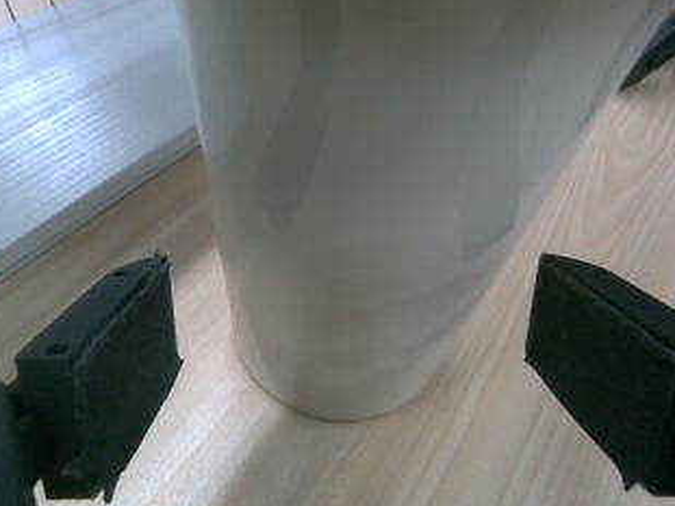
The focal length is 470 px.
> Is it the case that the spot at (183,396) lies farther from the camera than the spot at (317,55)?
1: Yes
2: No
1: Yes
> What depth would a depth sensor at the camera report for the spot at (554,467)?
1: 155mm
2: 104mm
1: 155mm
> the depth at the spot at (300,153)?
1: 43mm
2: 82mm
2: 82mm
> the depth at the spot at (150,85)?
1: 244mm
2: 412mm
1: 244mm
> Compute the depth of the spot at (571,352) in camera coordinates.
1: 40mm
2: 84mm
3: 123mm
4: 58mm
2: 84mm
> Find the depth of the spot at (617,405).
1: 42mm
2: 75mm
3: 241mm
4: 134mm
2: 75mm
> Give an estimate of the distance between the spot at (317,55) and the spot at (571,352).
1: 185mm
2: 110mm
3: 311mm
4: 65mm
4: 65mm
